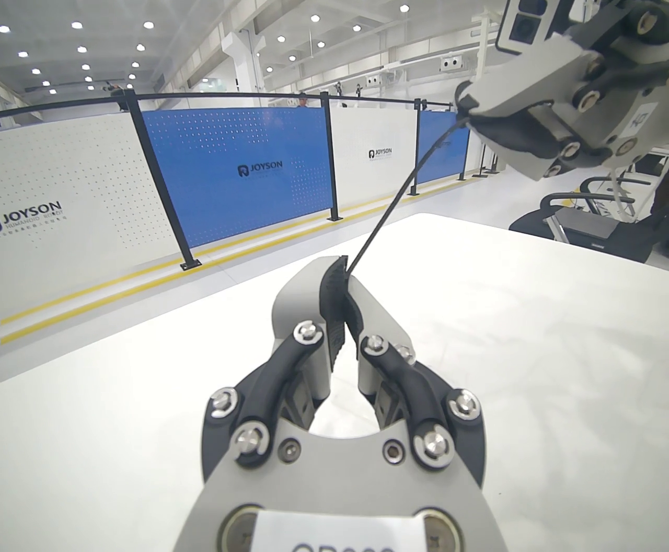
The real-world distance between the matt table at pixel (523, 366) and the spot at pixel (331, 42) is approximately 6.61 meters.
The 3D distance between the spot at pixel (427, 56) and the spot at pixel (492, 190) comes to 3.25 meters.
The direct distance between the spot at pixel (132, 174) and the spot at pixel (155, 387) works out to 1.91 meters.
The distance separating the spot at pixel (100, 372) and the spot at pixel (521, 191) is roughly 4.06 meters.
